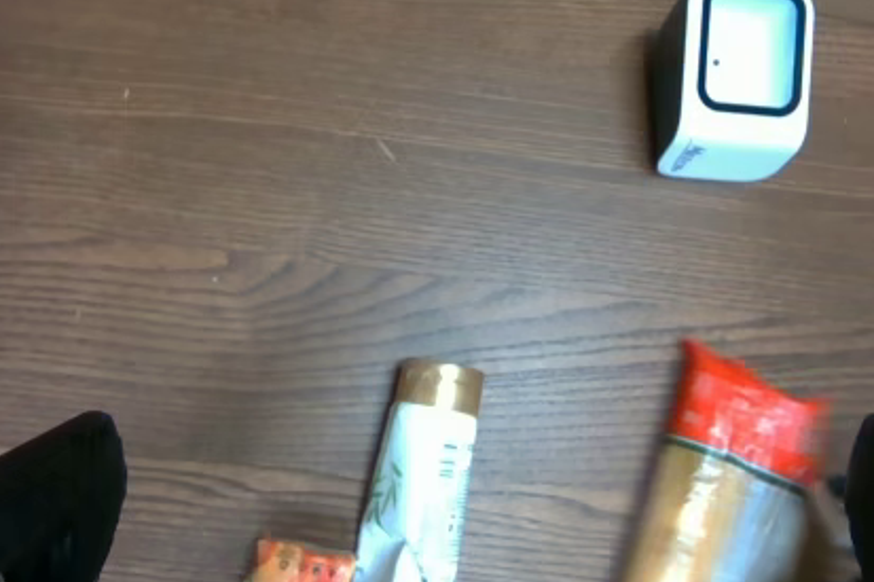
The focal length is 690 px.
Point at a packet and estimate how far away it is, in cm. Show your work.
Position in the image: (720, 534)
Endpoints: (659, 464), (803, 502)
Apparent size = √((803 - 659)² + (502 - 464)²) = 149 px
Actual size ≈ 9.5 cm
Distance from the camera = focal length · actual size / apparent size = 690 · 9.5 / 149 = 44.0 cm
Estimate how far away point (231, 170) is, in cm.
44.5
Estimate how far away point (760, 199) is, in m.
0.502
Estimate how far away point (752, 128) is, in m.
0.445
